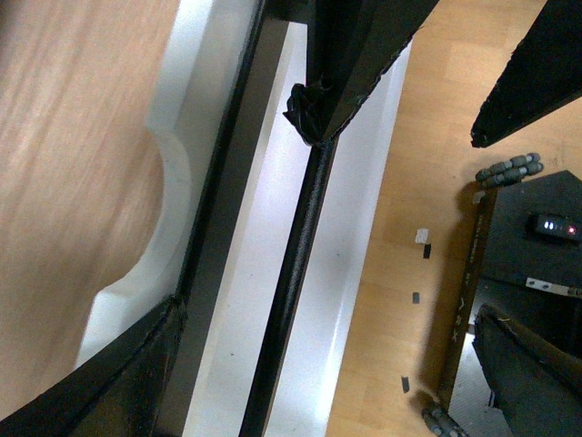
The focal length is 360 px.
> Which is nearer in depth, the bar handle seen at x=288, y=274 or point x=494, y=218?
The bar handle seen at x=288, y=274
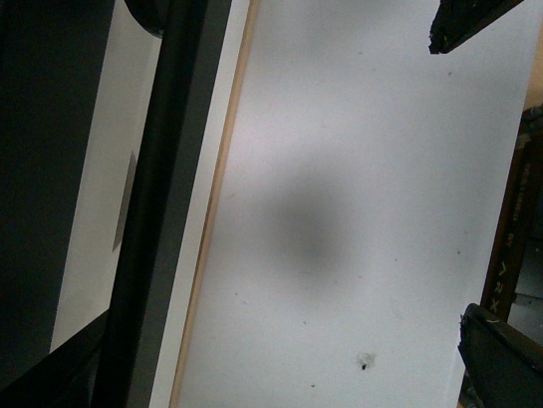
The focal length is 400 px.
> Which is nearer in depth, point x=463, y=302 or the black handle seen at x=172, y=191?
The black handle seen at x=172, y=191
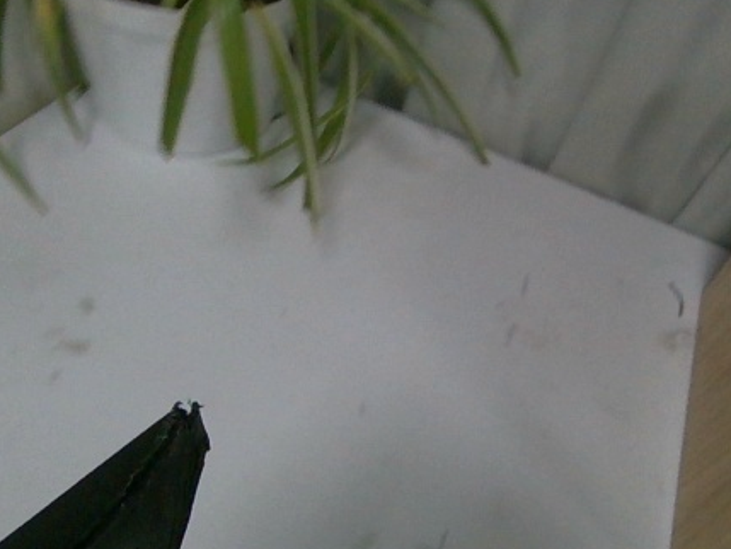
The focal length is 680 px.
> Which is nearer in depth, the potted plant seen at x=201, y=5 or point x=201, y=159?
The potted plant seen at x=201, y=5
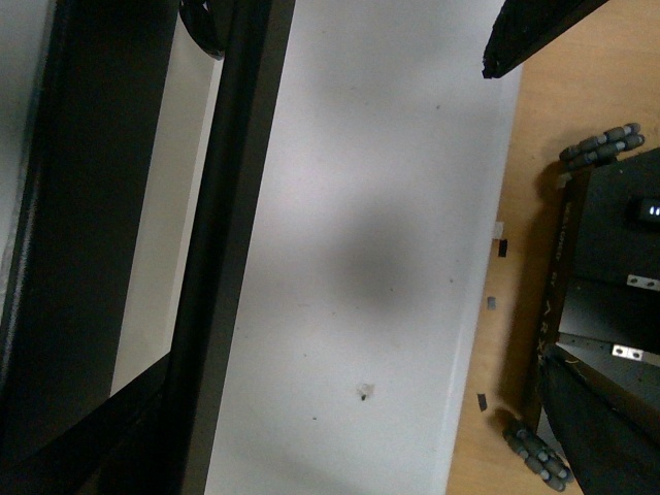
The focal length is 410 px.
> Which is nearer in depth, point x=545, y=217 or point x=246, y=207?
Point x=246, y=207
